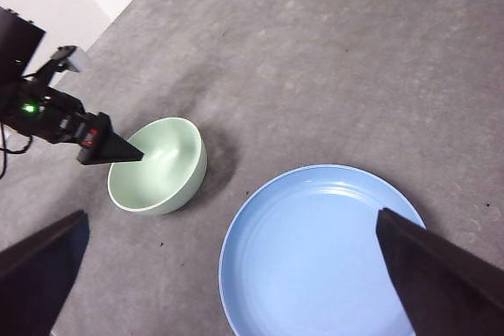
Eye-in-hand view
### How far is the green bowl at (157, 184) displaced sideways from the gripper fingers (millimeters)? Use a full sentence.
Lining my fingers up with the green bowl at (157, 184) takes a sideways move of 103 millimetres to the left.

### How far is the blue plate at (304, 272) displaced sideways from the gripper fingers (millimeters)? Use a full sentence.
Lining my fingers up with the blue plate at (304, 272) takes a sideways move of 69 millimetres to the right.

### Find the depth of the green bowl at (157, 184). Give it in millimeters. Use a full sentence.
The green bowl at (157, 184) sits 533 millimetres from the camera.

### In the tool frame, what's the up-or-down component of the offset to the blue plate at (304, 272) from the tool axis (millimeters)? Use a full sentence.
In the tool frame, the blue plate at (304, 272)'s up/down displacement from the approach line is 199 millimetres down.

### how far do the fingers have to go forward to get to the blue plate at (304, 272)
Give it in millimeters. Use a full sentence.
The approach depth from the fingertips to the blue plate at (304, 272) is about 202 millimetres.

